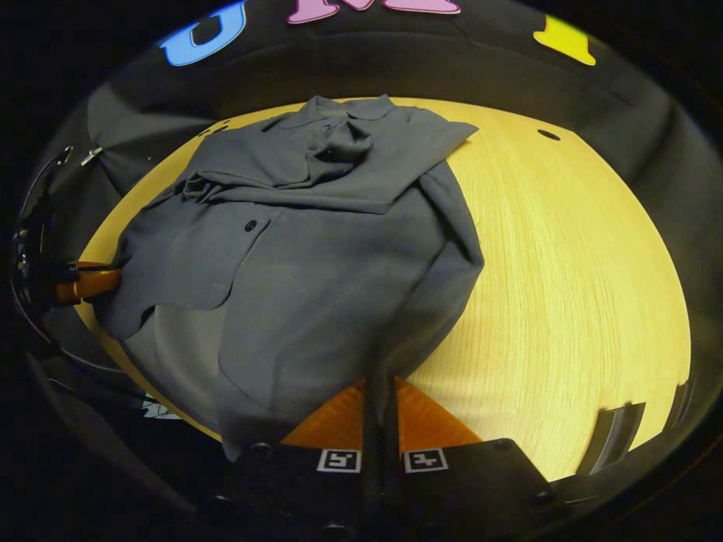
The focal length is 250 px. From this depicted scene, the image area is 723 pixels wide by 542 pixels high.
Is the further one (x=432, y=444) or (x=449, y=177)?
(x=449, y=177)

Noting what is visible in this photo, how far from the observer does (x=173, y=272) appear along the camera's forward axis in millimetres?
205

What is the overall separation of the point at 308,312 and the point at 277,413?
0.268 ft

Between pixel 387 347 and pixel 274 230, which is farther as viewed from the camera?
pixel 274 230

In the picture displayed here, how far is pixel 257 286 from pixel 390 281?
4.09 inches

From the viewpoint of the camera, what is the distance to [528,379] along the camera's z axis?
4.92 inches

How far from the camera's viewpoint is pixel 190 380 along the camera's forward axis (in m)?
0.139

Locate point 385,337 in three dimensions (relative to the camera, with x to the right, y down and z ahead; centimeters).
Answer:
(1.5, 4.8, 15.4)

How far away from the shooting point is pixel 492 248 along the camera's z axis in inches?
7.56

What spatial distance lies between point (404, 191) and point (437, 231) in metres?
0.067

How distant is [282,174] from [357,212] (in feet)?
0.332

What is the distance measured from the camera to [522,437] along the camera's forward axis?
0.100 meters

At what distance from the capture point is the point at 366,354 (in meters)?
0.149

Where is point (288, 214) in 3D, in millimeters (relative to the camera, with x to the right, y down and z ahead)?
(-73, -65, 237)

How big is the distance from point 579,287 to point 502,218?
0.107m

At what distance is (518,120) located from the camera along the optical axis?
0.412 m

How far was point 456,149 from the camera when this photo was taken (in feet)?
1.000

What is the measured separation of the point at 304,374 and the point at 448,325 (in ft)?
0.331

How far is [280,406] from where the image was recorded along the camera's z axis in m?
0.129

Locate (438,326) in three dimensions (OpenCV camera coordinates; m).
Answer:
(0.050, 0.041, 0.154)

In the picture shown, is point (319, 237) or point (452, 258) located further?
point (319, 237)

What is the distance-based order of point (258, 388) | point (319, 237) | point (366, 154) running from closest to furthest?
point (258, 388) → point (319, 237) → point (366, 154)

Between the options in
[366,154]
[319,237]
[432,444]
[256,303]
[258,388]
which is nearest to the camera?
[432,444]
